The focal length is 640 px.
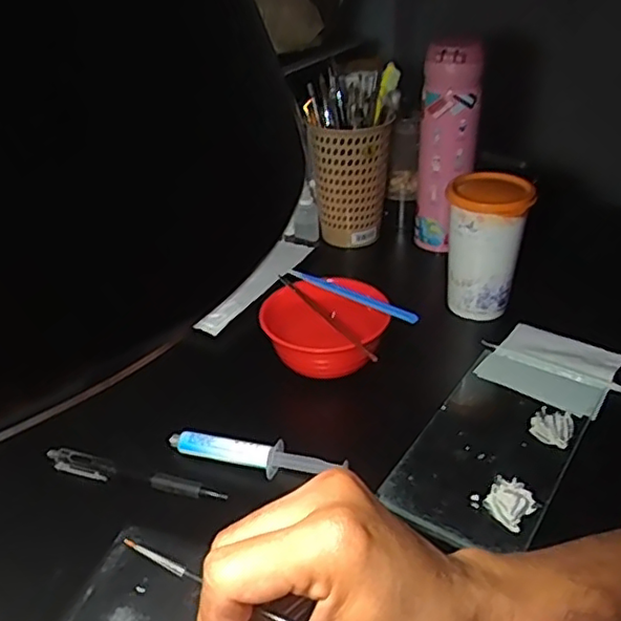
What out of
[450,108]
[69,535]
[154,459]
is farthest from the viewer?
[450,108]

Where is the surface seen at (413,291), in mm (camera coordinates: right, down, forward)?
(128, -24, 791)

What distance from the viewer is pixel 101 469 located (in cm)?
46.8

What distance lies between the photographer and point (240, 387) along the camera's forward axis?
0.607 metres

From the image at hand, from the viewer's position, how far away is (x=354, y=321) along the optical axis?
0.565m

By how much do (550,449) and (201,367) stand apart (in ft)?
1.041

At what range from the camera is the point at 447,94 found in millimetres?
649

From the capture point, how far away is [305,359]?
0.525 meters

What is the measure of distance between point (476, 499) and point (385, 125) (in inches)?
15.99

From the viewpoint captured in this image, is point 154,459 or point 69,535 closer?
point 69,535

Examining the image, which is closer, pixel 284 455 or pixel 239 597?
pixel 239 597

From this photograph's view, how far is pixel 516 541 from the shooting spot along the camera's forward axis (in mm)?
403

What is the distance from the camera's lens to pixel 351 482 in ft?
0.841

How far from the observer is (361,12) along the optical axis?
1166 mm

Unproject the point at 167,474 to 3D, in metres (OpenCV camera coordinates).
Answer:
(-0.102, 0.117, 0.457)

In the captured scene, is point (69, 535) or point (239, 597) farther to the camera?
point (69, 535)

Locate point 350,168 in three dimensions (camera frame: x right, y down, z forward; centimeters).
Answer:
(4.4, -15.3, 68.8)

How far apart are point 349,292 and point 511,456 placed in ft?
0.639

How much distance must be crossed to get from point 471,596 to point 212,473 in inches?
10.00

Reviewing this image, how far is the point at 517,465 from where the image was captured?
45.2 centimetres

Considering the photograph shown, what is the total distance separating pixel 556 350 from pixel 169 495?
34.7cm

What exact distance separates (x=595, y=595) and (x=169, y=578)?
0.235 m

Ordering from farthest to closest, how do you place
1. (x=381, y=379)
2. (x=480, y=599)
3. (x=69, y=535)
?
1. (x=381, y=379)
2. (x=69, y=535)
3. (x=480, y=599)
